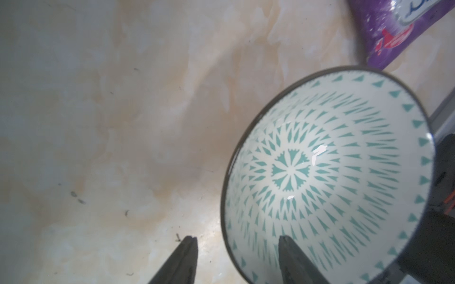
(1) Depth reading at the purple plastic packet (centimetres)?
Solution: about 10.1 cm
